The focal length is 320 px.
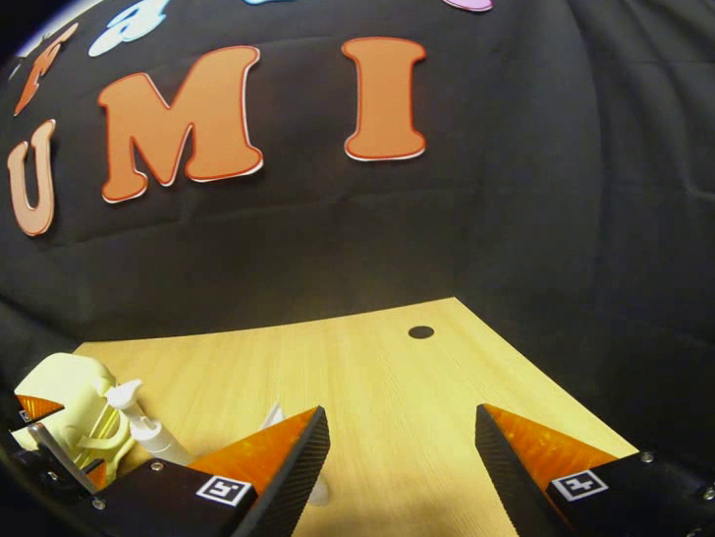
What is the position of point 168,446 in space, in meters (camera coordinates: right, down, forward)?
(-0.208, 0.207, 0.236)

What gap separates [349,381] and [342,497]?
0.821 feet

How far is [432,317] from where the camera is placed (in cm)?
71.5

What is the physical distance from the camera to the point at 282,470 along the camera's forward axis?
0.088m

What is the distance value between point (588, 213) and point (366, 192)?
1.611 feet

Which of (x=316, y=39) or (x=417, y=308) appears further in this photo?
(x=417, y=308)

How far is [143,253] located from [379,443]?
602 millimetres

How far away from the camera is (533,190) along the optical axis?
0.624 metres

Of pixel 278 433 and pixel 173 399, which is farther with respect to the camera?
pixel 173 399

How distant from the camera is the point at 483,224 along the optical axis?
2.308ft

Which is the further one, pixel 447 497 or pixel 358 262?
pixel 358 262

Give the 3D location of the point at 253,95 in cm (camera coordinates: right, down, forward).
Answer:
(-19.9, -35.5, 47.4)

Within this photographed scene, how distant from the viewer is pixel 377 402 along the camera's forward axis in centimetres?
44.8

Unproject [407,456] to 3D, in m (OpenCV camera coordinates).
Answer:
(0.055, 0.269, 0.328)

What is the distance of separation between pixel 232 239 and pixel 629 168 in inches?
32.97

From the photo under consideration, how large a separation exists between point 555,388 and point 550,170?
522 millimetres

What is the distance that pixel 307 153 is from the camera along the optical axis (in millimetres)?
551

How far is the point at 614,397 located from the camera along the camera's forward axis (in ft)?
1.757

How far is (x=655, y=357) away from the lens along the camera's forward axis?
43.2cm

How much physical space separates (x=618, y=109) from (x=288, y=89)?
675 mm

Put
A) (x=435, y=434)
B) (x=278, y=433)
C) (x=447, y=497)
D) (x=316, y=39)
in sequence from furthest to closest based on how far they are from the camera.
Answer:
1. (x=316, y=39)
2. (x=435, y=434)
3. (x=447, y=497)
4. (x=278, y=433)

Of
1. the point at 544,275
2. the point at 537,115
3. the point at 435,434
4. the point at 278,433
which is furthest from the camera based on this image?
the point at 544,275

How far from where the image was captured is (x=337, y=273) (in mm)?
686
